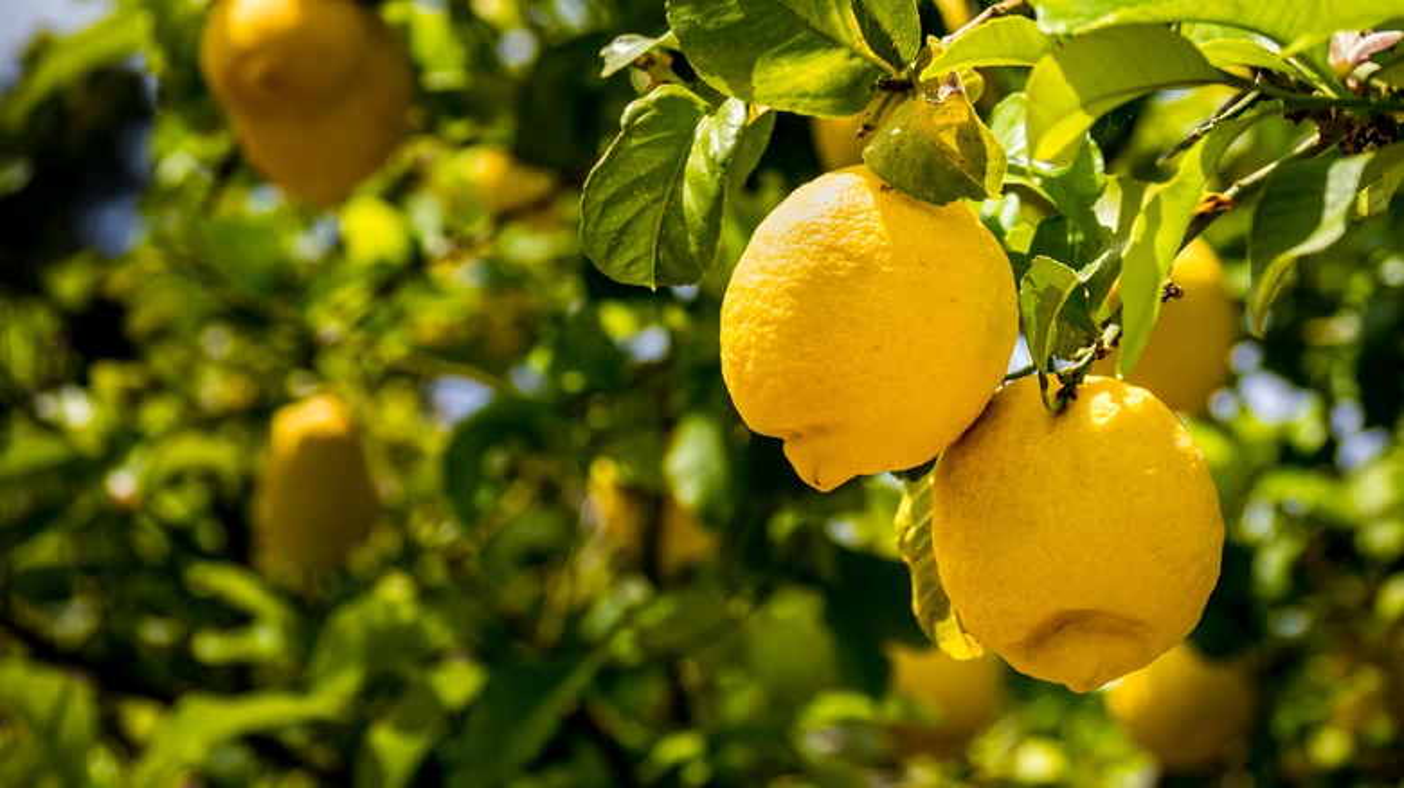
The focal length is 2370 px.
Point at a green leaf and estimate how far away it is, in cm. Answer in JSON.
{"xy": [1165, 236], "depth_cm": 60.1}
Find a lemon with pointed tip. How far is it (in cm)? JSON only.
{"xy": [866, 328], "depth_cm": 62.2}
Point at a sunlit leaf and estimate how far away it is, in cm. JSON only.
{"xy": [1104, 81], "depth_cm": 57.6}
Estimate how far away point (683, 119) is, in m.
0.685
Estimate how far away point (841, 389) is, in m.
0.623
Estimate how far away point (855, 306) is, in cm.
62.4
